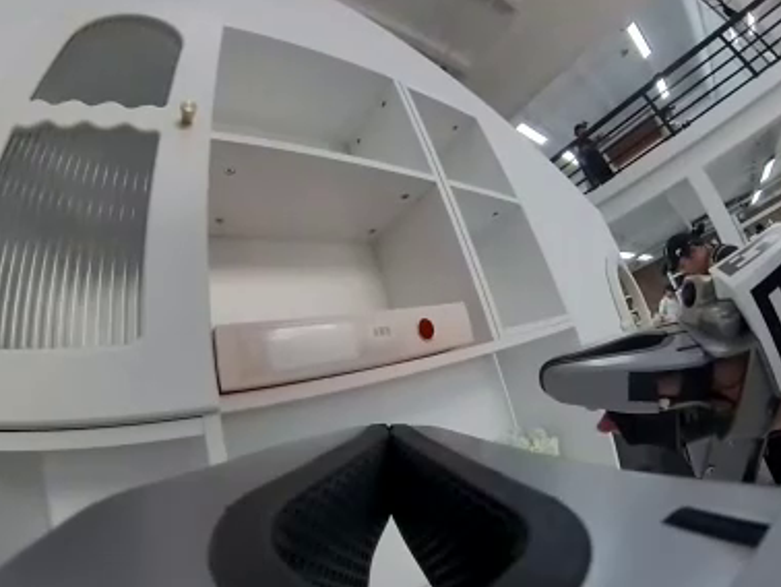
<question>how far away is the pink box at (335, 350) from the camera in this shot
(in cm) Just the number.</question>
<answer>29.5</answer>
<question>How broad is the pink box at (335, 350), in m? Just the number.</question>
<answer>0.055</answer>
